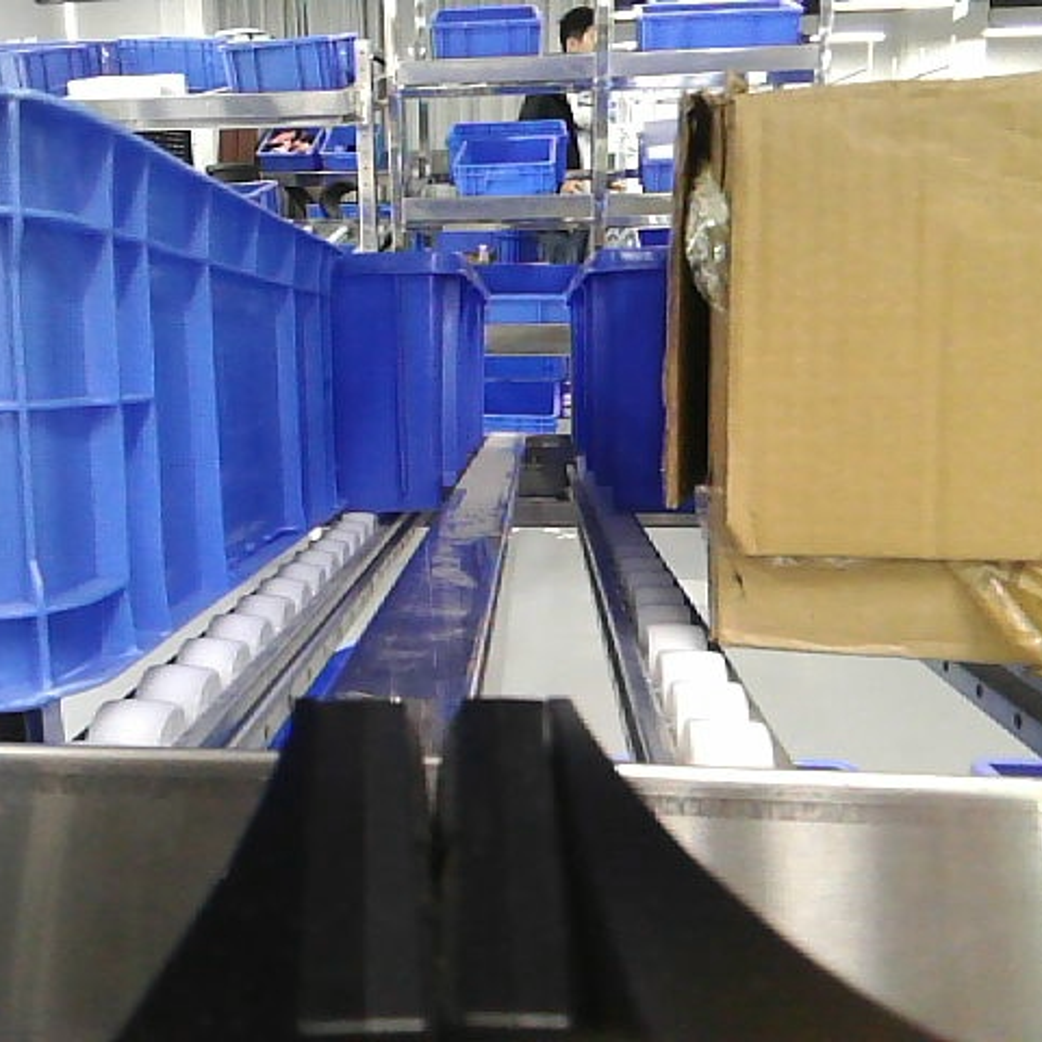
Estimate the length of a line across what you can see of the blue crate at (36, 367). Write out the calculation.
Actual size ≈ 15.9 cm
Endpoints: (36, 94), (36, 704)
Size in pixels = 704 - 94 = 610 px
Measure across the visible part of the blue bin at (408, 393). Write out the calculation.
Actual size ≈ 16.5 cm
Endpoints: (408, 255), (408, 509)
Size in pixels = 509 - 255 = 254 px
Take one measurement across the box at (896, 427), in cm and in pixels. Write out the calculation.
Actual size ≈ 18.8 cm
Endpoints: (896, 83), (896, 652)
Size in pixels = 652 - 83 = 569 px
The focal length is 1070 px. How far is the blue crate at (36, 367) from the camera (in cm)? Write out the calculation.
Distance = focal length · actual size / size in pixels = 1070 · 15.9 / 610 = 27.9 cm
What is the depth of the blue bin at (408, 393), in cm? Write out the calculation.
Distance = focal length · actual size / size in pixels = 1070 · 16.5 / 254 = 69.5 cm
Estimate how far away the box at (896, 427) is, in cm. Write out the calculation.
Distance = focal length · actual size / size in pixels = 1070 · 18.8 / 569 = 35.4 cm
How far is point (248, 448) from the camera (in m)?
0.472
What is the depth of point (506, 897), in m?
0.082
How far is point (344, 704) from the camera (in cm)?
11.1
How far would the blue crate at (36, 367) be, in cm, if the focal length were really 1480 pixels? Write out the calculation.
Distance = focal length · actual size / size in pixels = 1480 · 15.9 / 610 = 38.6 cm
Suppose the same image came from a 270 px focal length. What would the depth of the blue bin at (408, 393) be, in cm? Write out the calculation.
Distance = focal length · actual size / size in pixels = 270 · 16.5 / 254 = 17.5 cm
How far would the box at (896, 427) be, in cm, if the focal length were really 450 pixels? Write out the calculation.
Distance = focal length · actual size / size in pixels = 450 · 18.8 / 569 = 14.9 cm
